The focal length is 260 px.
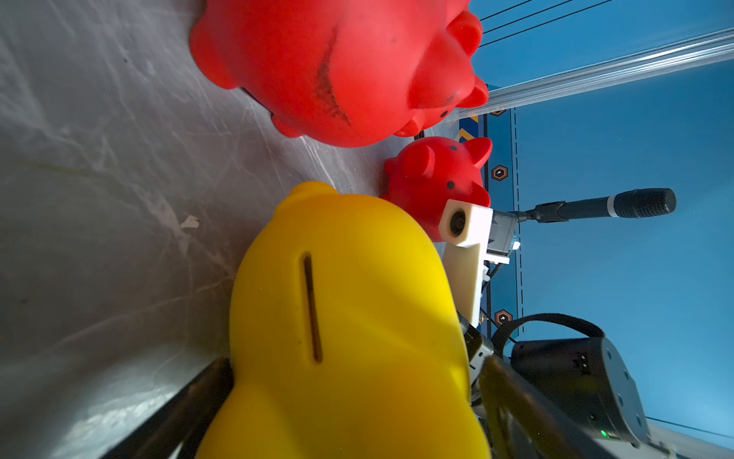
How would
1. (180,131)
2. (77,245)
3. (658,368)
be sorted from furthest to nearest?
1. (658,368)
2. (180,131)
3. (77,245)

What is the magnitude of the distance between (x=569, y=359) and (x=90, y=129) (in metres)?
0.28

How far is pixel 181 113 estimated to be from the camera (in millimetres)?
115

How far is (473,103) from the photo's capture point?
22.7 centimetres

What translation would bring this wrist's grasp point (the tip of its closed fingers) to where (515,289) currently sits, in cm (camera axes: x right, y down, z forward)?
(43.2, 11.4, 61.0)

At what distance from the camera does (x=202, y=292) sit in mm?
122

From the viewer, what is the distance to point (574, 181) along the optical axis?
684 mm

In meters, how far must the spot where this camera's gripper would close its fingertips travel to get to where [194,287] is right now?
0.08

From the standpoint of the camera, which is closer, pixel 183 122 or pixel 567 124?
pixel 183 122

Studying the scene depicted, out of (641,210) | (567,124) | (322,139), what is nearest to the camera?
(322,139)

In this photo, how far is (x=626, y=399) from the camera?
0.16 m

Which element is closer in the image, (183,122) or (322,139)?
(183,122)

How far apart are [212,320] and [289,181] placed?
0.09 meters

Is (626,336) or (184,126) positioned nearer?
(184,126)

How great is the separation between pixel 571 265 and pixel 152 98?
2.785 ft

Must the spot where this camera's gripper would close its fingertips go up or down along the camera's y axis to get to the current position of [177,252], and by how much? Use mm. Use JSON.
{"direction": "up", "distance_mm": 40}

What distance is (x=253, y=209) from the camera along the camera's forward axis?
5.78 inches

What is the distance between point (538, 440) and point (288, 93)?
0.458 ft

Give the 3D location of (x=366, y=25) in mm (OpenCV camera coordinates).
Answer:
(3, -68, 93)

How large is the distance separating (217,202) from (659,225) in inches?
35.23

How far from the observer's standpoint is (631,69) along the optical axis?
2.041 ft

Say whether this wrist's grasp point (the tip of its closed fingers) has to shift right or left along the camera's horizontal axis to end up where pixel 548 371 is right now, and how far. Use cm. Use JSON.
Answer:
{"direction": "right", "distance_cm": 13.2}

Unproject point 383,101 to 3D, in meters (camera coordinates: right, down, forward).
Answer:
(0.011, -0.053, 0.117)

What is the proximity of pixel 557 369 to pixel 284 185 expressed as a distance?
8.59 inches

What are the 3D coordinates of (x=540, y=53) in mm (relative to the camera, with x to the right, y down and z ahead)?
(462, -409, 650)

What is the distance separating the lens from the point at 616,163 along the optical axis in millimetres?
647

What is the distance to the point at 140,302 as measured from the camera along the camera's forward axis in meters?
0.10
